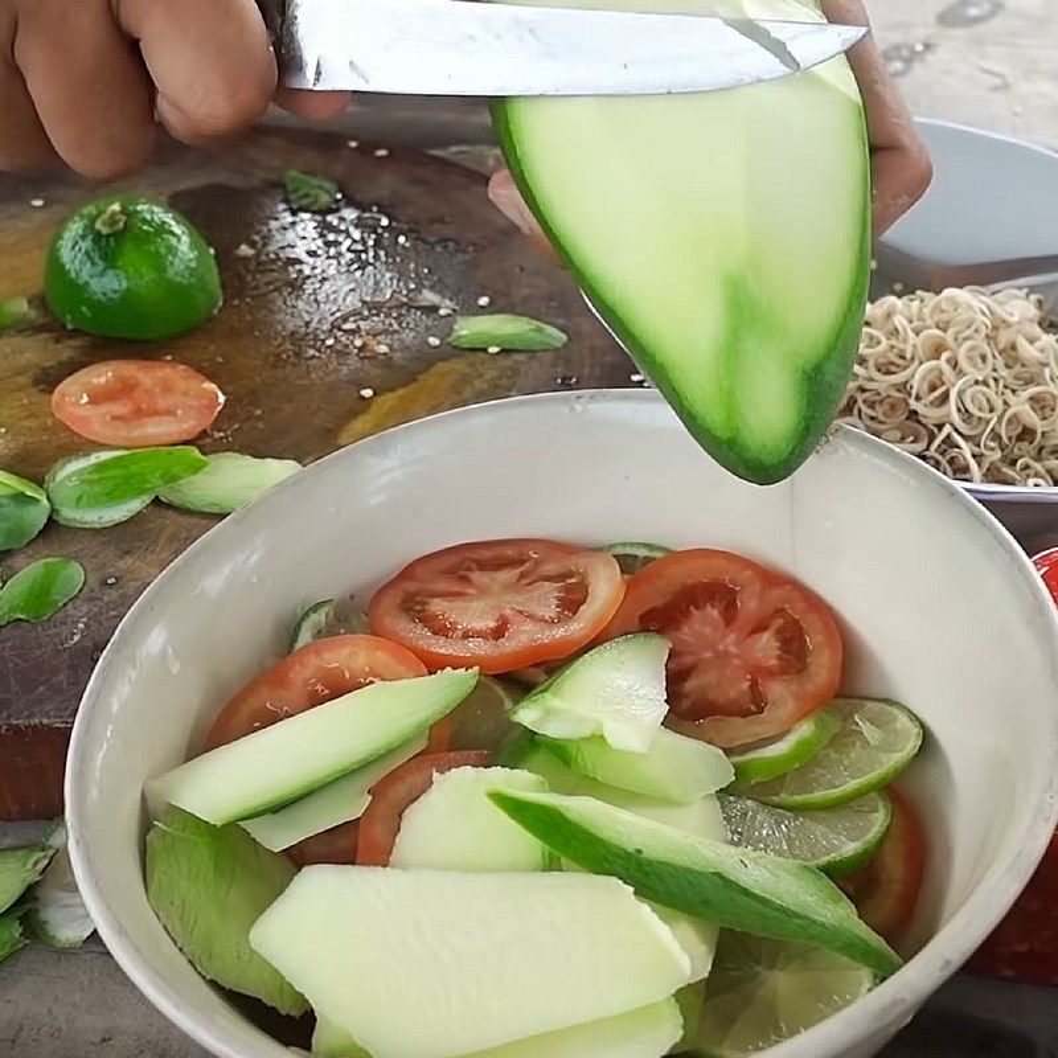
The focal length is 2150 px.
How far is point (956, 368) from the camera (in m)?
0.652
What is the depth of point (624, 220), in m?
0.408
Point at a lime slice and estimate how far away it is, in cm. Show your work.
Pixel: (849, 758)
Opposite edges: (765, 803), (914, 717)
Size in the image = sqrt((914 - 765)^2 + (803 - 717)^2) = 172 px
True size ≈ 3.6 cm
Depth = focal length * true size / size in the image = 2150 * 3.6 / 172 = 45.0 cm
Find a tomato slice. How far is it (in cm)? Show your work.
Pixel: (497, 603)
Opposite edges: (368, 616), (622, 590)
Size in the image = sqrt((622 - 368)^2 + (616 - 590)^2) = 255 px
True size ≈ 5.6 cm
Depth = focal length * true size / size in the image = 2150 * 5.6 / 255 = 47.2 cm
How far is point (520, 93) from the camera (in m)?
0.421
